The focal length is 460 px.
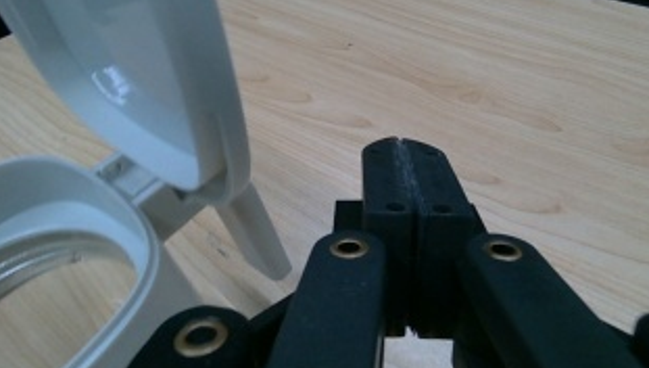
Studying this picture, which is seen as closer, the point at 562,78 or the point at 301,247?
the point at 301,247

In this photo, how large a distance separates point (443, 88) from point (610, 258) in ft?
0.49

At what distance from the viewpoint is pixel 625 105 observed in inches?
10.51

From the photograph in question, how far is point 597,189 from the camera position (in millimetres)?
227

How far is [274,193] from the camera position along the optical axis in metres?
0.25

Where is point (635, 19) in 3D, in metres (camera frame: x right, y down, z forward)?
(0.246, -0.129, 0.331)

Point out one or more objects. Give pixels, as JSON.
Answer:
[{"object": "raised lid", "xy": [117, 38]}]

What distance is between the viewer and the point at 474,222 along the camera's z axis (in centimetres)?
7.8

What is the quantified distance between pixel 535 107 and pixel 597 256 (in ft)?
0.36

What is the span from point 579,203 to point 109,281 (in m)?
0.24

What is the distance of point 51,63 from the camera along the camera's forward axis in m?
0.18

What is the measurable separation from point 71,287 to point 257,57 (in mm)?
203

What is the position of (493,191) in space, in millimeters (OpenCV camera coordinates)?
(90, 4, 234)

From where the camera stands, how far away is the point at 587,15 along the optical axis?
1.120ft

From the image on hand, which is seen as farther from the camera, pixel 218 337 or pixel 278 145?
pixel 278 145

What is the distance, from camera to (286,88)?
31.9 centimetres

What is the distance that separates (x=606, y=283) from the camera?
19.2 centimetres

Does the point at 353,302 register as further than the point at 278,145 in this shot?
No
